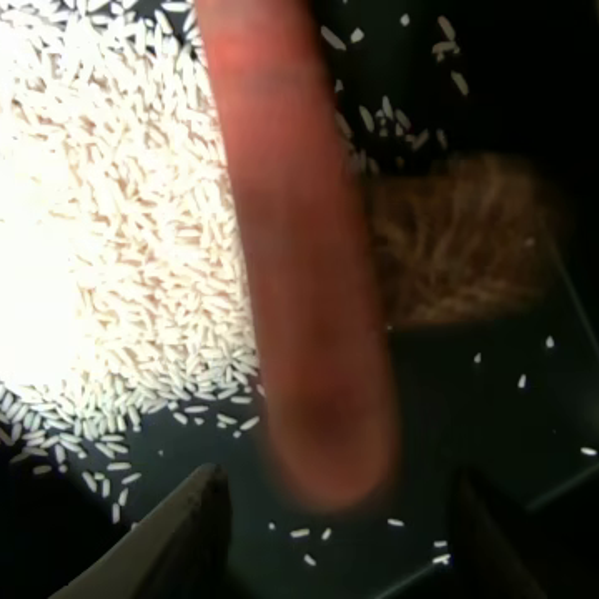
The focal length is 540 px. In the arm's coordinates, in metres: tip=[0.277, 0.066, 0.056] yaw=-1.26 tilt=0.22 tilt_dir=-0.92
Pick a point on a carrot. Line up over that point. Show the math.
Carrot: at (313, 297)
Going straight down, the gripper lands at: (287, 333)
Error right in the image: about 0.005 m
Error up in the image: about 0.016 m
Image right, in the arm's axes = (cos(yaw), sin(yaw)) = (cos(-1.26), sin(-1.26)) = (0.306, -0.952)
Image up, in the arm's axes = (-sin(yaw), cos(yaw)) = (0.952, 0.306)
Move = error right * image right + error up * image up = 0.005 * (0.306, -0.952) + 0.016 * (0.952, 0.306) = (0.017, 0.000) m
Goal = tip + move = (0.277, 0.066) + (0.017, 0.000) = (0.294, 0.066) m
Length of the move = sqrt(0.017^2 + 0.000^2) = 0.017 m
Lined up already (within 0.02 m)? 0.017 < 0.02, so yes
